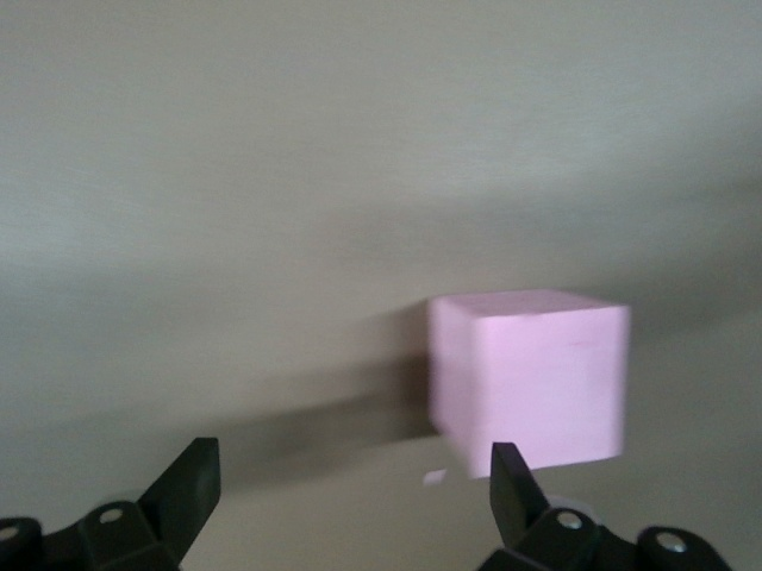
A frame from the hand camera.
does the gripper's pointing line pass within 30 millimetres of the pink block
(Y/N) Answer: N
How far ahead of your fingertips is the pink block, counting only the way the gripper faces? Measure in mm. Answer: Roughly 7 millimetres
